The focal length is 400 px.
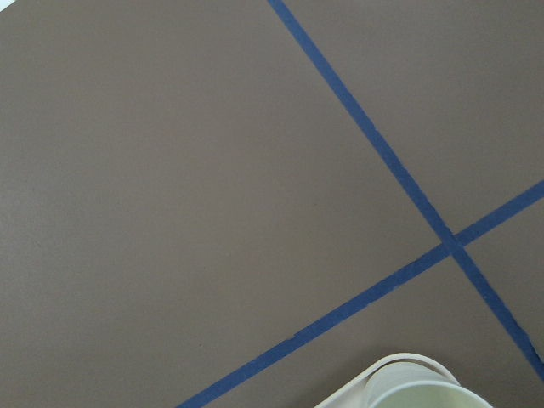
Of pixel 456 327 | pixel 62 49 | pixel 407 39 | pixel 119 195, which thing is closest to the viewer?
pixel 456 327

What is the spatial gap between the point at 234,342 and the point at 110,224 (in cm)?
13.9

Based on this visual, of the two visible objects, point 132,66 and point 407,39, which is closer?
point 407,39

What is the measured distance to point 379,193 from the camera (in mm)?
292

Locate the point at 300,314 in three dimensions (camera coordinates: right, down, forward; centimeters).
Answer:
(2.1, 7.9, 28.9)

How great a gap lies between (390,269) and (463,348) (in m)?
0.07

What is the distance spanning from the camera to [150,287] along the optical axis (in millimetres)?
312

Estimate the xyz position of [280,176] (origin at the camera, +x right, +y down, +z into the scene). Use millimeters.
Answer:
(7, -23, 307)

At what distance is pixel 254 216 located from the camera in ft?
1.00

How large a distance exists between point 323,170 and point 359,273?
8.1cm

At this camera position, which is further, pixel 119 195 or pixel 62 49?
pixel 62 49

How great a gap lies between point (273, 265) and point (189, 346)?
0.09 metres

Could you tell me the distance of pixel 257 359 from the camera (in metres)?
0.29

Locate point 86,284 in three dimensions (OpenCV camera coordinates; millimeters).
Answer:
(-151, 63, 321)

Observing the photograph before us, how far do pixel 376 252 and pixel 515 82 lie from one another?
16.1 cm

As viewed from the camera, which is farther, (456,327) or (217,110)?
(217,110)

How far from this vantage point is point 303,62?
0.32 meters

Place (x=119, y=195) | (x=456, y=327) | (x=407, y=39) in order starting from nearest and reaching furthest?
1. (x=456, y=327)
2. (x=407, y=39)
3. (x=119, y=195)

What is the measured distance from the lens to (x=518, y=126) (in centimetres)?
28.3

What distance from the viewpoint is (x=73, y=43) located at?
0.35m

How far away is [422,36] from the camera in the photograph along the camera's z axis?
0.997ft

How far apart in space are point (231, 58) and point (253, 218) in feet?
0.44

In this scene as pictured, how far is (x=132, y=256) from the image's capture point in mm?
318
